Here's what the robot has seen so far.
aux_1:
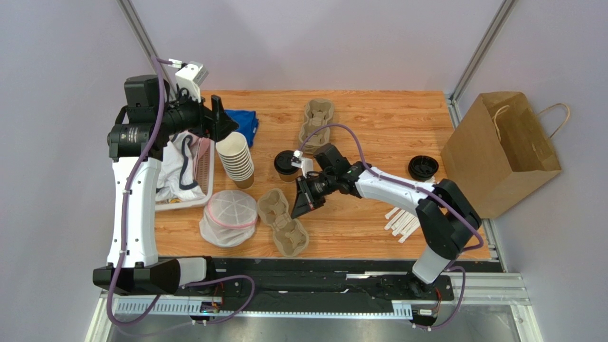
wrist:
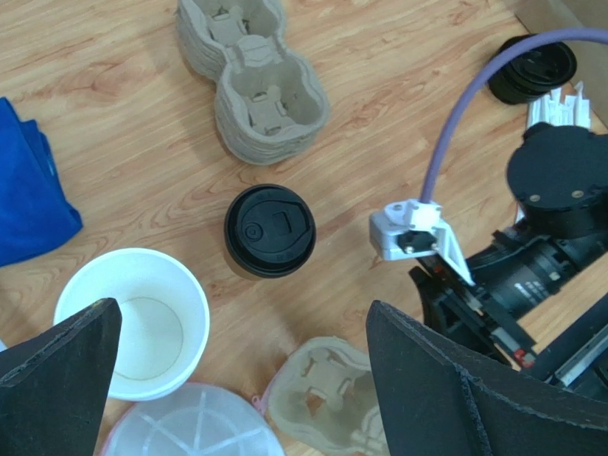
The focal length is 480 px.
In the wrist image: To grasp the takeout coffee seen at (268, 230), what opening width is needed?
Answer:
Something like 8.4 centimetres.
